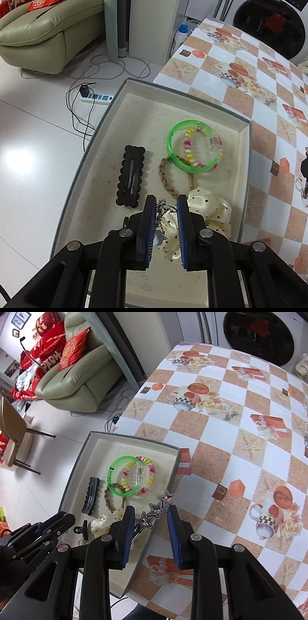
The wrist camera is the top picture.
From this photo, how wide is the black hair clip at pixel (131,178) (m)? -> 0.027 meters
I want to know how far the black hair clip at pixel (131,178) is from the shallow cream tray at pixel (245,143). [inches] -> 7.1 inches
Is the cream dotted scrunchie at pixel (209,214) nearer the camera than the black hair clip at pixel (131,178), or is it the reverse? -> the cream dotted scrunchie
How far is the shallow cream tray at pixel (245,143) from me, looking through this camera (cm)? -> 24.9 centimeters
